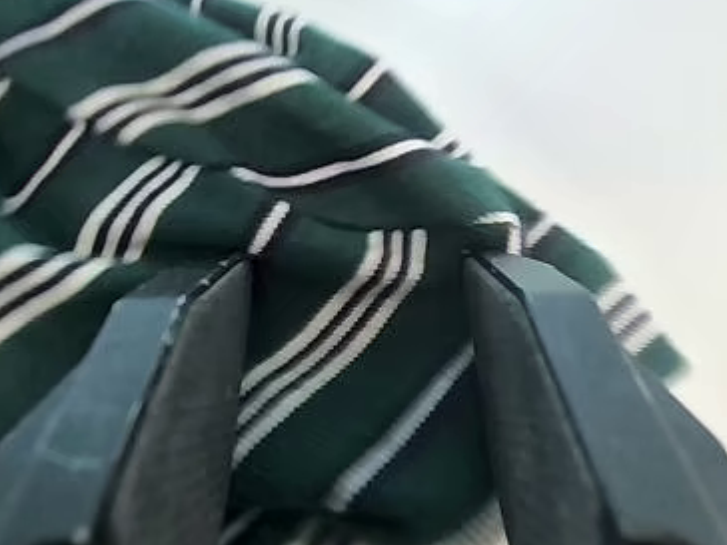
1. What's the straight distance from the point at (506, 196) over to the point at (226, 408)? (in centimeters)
5.7
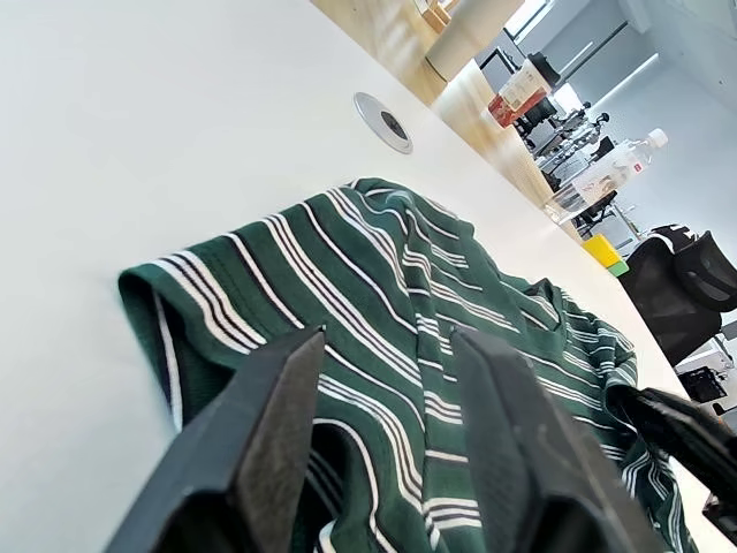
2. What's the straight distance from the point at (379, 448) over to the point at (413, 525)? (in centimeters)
2.6
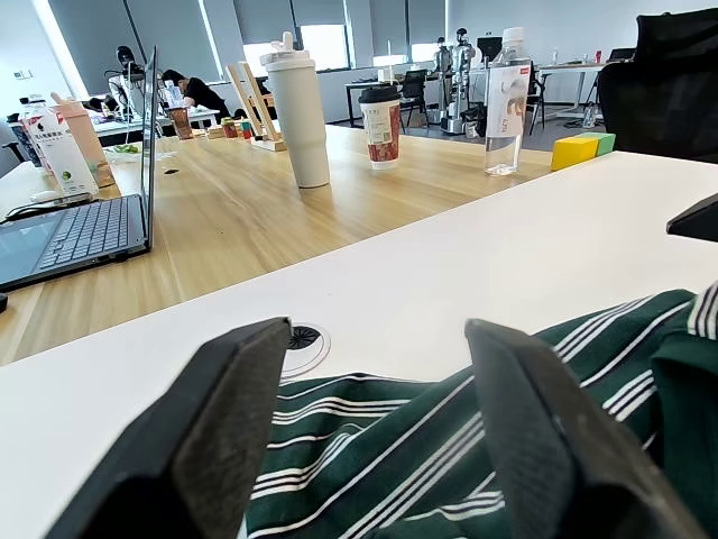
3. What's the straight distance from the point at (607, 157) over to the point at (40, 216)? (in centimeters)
94.8
